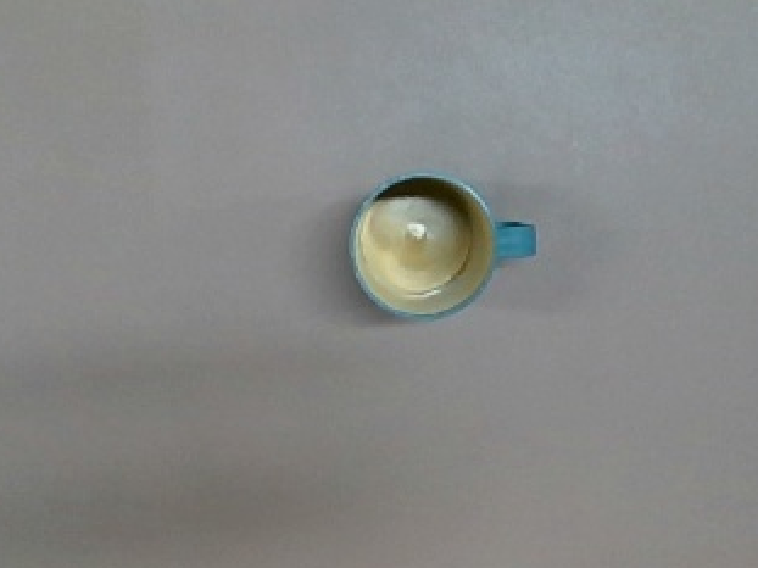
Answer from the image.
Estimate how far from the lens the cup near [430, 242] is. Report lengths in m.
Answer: About 0.613 meters from the camera.
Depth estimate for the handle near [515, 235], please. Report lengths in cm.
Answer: The depth is 59.1 centimeters.
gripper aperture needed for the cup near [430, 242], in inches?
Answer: My estimate is 3.6 inches.
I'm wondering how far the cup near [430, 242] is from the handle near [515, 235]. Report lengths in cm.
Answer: It's about 5.6 centimeters.
